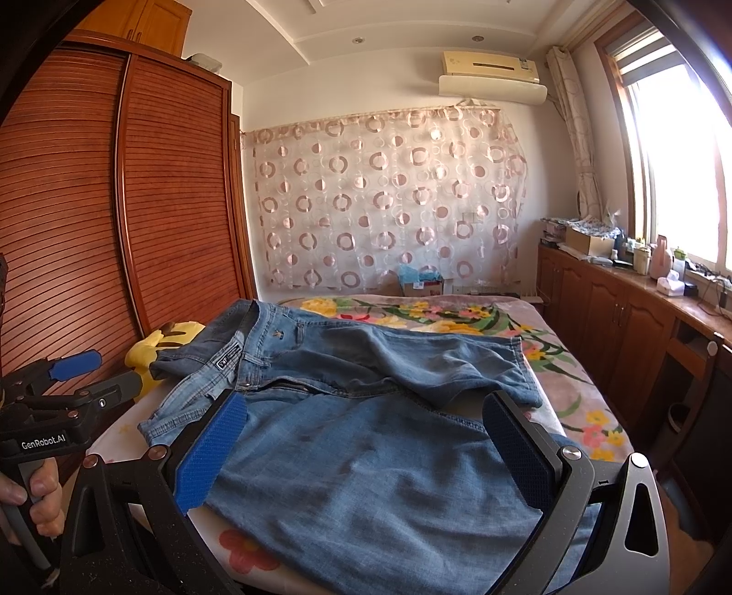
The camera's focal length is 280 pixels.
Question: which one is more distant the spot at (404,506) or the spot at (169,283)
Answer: The spot at (169,283) is the farther one.

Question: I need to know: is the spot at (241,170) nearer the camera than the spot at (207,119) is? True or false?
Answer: False.

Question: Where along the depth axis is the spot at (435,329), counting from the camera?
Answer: Somewhere near 46.5 in.

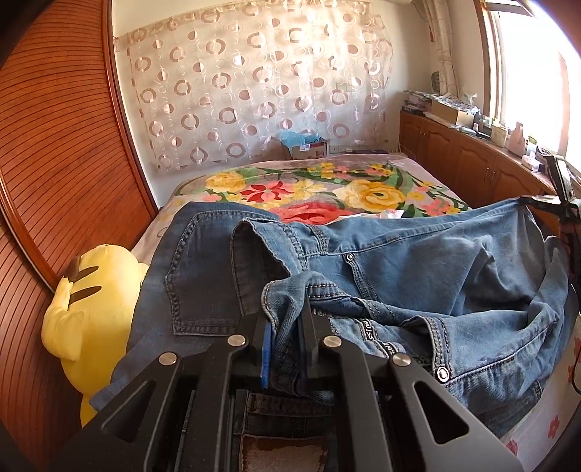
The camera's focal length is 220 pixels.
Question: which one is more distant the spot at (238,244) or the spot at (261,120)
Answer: The spot at (261,120) is the farther one.

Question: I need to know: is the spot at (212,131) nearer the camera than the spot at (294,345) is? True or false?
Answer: False.

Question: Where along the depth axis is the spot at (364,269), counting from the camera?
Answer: Somewhere near 7.6 in.

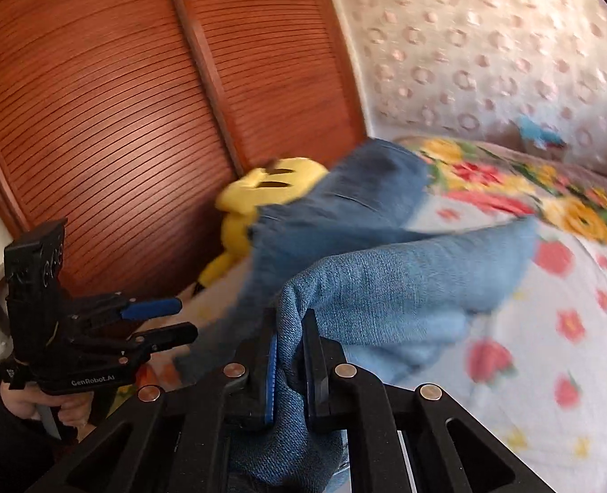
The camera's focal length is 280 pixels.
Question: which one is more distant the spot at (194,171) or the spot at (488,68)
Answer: The spot at (488,68) is the farther one.

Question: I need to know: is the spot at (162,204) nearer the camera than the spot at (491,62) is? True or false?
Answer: True.

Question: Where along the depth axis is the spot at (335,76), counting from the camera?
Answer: Somewhere near 41.9 in.

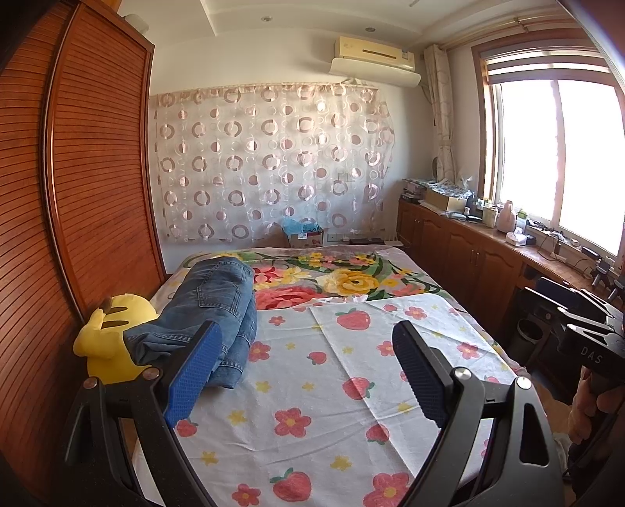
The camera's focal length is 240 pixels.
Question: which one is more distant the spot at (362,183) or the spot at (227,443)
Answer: The spot at (362,183) is the farther one.

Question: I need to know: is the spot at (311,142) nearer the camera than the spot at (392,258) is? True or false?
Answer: False.

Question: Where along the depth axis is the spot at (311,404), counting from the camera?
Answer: Somewhere near 12.6 in.

